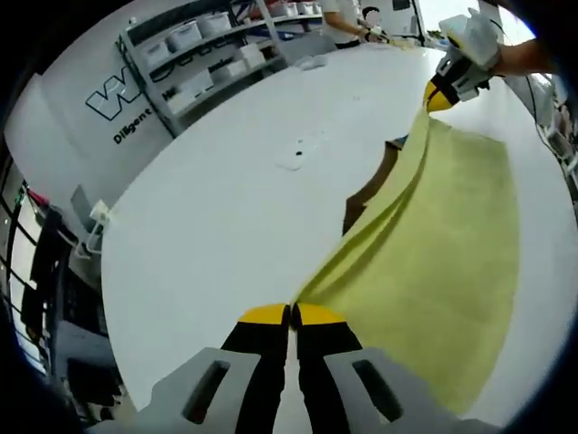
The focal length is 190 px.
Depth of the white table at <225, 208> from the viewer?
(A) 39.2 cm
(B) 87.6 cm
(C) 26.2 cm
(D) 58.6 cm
C
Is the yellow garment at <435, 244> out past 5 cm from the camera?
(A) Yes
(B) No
A
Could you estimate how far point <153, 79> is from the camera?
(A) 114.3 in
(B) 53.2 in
B
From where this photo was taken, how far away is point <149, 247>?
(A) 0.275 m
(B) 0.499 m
A
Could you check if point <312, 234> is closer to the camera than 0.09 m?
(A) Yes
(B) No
B
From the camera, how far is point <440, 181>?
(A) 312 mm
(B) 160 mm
B
